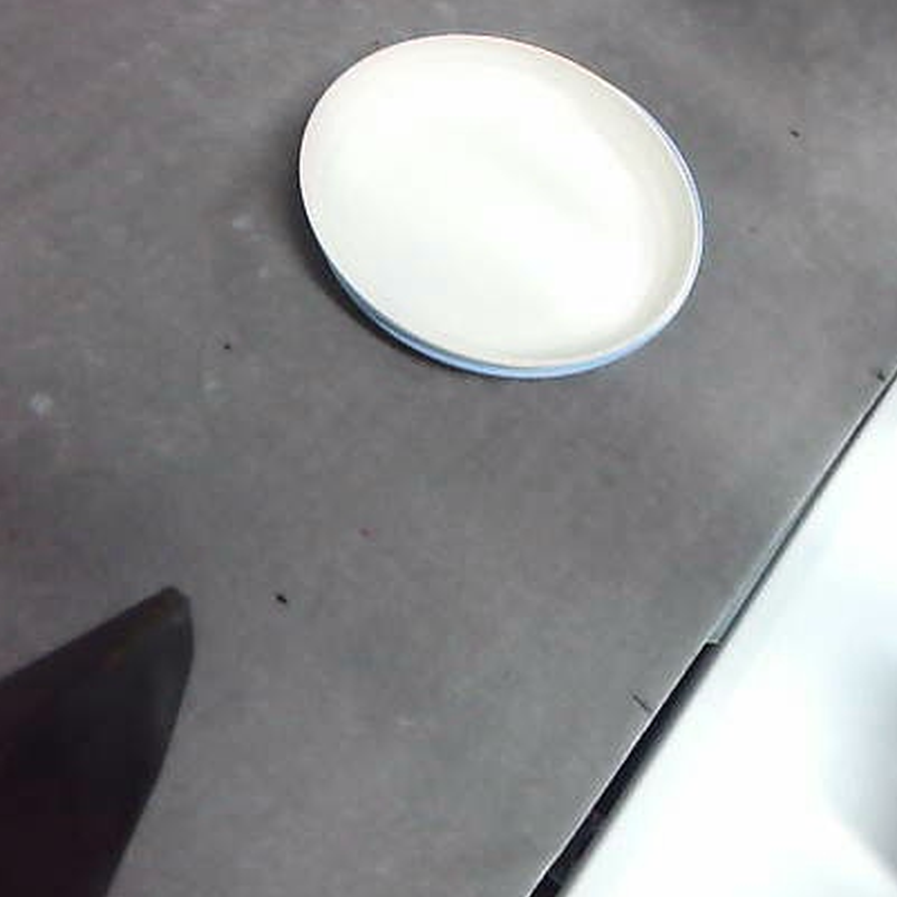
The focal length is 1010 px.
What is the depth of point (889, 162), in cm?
62.2
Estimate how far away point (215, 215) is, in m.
0.506
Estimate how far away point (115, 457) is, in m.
0.442
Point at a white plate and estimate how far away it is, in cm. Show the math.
Pixel: (499, 200)
Edge pixels: (309, 115), (683, 302)
Size in the image = √((683 − 309)² + (302 − 115)²) = 418 px
Actual size ≈ 21.1 cm
Distance = focal length × actual size / size in the image = 1010 × 21.1 / 418 = 51.0 cm
